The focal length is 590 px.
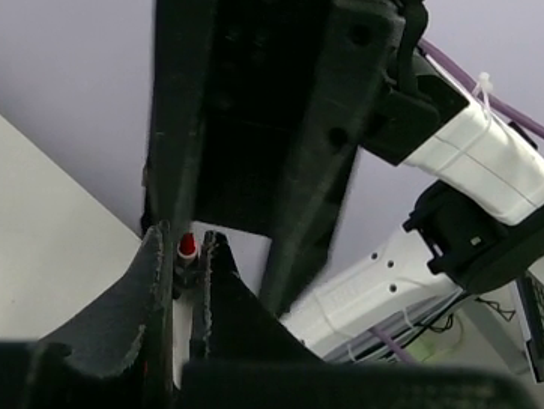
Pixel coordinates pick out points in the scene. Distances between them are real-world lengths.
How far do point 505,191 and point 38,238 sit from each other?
1.631 feet

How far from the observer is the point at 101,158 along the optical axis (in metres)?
0.836

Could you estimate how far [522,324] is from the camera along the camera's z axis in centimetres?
74.3

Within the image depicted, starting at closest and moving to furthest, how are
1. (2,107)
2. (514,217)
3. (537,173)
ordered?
(537,173) → (514,217) → (2,107)

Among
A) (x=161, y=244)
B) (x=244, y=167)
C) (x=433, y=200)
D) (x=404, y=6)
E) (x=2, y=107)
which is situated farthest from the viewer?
(x=2, y=107)

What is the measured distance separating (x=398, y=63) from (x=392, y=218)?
58.9 cm

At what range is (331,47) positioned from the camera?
18.4 cm

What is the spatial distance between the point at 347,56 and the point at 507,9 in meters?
0.654

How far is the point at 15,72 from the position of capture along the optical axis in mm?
774

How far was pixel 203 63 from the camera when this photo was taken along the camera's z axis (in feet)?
0.612

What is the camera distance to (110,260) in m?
0.751

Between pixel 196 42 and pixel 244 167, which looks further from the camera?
pixel 244 167

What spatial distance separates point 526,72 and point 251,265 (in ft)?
1.554

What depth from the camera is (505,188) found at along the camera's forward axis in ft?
1.490

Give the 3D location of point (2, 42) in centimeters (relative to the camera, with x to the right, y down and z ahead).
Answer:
(-36.6, -21.9, 75.5)

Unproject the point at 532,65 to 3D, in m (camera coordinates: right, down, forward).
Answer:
(0.335, -0.180, 0.780)

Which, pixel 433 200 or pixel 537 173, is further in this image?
pixel 433 200

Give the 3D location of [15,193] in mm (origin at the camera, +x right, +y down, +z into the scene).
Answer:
(-309, -13, 684)

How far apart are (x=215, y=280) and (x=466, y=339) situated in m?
0.943

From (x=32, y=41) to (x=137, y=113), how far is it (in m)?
0.171

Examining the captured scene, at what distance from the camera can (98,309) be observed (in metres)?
0.092

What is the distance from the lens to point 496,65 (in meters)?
0.779
